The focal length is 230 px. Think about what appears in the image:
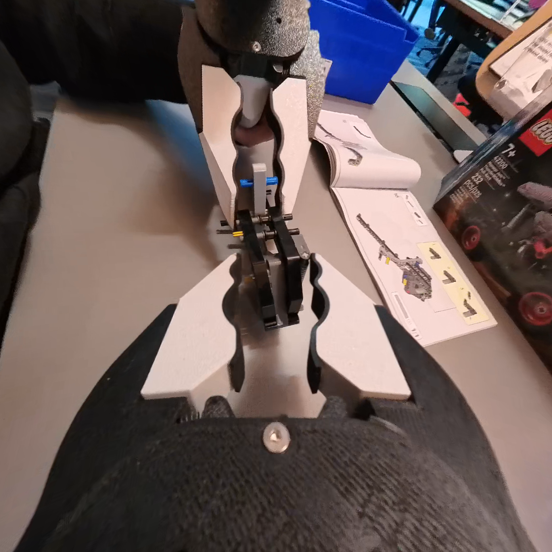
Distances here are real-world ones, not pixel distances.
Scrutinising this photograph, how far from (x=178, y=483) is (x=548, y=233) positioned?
340 millimetres

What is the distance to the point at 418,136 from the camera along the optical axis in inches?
16.73

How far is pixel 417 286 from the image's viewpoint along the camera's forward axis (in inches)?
9.47

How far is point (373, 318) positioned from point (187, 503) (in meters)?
0.073

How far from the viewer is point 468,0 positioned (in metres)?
1.451

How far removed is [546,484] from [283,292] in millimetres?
252

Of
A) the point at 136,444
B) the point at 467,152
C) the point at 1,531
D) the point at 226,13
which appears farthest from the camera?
the point at 467,152

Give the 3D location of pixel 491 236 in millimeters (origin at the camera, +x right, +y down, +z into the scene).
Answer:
(245, -45, 264)

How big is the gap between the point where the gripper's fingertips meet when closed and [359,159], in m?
0.202

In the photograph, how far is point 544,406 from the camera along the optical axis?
0.210 meters

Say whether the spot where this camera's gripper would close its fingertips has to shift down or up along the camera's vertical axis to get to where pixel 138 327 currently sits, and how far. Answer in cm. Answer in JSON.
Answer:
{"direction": "down", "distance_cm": 4.9}

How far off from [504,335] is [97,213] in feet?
1.319

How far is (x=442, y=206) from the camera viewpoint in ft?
1.017

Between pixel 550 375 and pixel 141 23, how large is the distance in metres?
0.497

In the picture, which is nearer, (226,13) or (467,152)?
(226,13)

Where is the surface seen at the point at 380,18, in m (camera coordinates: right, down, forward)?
(0.194, -0.476, 0.429)

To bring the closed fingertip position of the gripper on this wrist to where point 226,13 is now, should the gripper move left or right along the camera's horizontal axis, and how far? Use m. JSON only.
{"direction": "left", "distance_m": 0.031}

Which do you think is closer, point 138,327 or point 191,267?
point 138,327

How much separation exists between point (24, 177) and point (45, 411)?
0.167 meters

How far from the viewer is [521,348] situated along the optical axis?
23.7 cm

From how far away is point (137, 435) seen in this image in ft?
0.175

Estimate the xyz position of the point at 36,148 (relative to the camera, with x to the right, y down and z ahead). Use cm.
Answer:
(-20.6, -11.0, 20.0)

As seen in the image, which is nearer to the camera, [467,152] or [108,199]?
[108,199]

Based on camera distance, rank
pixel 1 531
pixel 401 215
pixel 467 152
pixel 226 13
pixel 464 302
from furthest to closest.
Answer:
pixel 467 152, pixel 401 215, pixel 464 302, pixel 226 13, pixel 1 531

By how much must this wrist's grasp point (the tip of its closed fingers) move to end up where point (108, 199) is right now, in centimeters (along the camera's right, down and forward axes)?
(-14.3, -5.1, 4.5)

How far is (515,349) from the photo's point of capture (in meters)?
0.235

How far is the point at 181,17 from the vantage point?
0.196m
